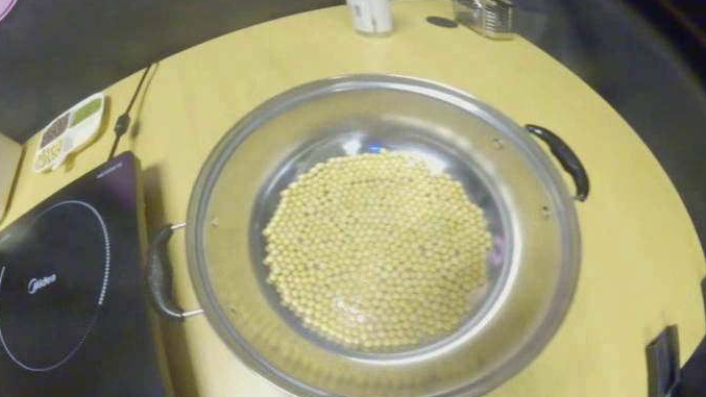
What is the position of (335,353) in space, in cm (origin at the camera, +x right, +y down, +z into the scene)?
(-0.8, 13.0, 22.7)

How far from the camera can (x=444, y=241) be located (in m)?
0.273

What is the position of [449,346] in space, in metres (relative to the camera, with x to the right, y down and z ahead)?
(0.080, 0.117, 0.224)

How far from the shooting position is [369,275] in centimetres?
26.1

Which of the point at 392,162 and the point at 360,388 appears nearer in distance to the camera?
the point at 360,388

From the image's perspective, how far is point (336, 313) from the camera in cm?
24.5

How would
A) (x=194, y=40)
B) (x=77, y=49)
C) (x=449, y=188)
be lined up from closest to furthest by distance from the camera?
(x=449, y=188)
(x=77, y=49)
(x=194, y=40)

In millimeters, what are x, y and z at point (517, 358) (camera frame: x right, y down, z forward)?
(120, 107, 184)

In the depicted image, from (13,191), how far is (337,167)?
591 mm

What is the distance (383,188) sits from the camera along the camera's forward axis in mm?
304

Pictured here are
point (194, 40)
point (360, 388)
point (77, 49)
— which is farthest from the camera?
point (194, 40)

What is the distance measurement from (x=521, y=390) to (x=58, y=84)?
0.794 m

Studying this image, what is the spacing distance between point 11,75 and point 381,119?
58.9 cm

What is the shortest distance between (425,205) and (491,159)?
0.077 metres

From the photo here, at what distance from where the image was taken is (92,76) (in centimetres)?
44.0

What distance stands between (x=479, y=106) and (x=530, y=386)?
0.257 metres

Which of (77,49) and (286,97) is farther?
(77,49)

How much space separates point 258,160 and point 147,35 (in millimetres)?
403

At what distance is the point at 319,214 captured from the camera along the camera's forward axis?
0.962 feet

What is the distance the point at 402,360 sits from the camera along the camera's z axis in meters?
0.220

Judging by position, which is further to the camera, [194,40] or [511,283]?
[194,40]

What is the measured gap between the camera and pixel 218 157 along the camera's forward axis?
0.248 m

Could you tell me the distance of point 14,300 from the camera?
207 millimetres
